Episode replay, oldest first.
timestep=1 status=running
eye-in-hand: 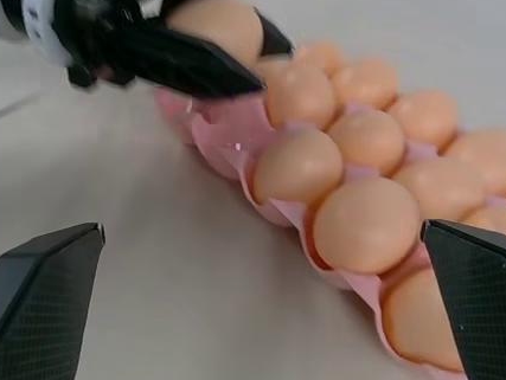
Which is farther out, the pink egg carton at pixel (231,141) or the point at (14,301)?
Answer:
pink egg carton at pixel (231,141)
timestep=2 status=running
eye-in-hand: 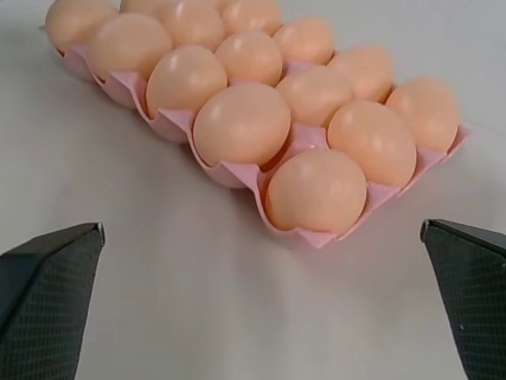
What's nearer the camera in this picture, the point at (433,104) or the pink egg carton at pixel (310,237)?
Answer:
pink egg carton at pixel (310,237)
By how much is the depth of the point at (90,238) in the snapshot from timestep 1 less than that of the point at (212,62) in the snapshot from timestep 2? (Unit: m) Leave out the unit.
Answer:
0.145
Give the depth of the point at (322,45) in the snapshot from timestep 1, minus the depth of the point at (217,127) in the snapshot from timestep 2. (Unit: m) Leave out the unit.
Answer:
0.115
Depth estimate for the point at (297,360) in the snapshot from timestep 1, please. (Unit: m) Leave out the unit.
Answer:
0.194
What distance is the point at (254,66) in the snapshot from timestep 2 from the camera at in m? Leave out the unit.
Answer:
0.255
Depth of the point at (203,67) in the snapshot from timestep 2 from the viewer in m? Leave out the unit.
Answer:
0.235
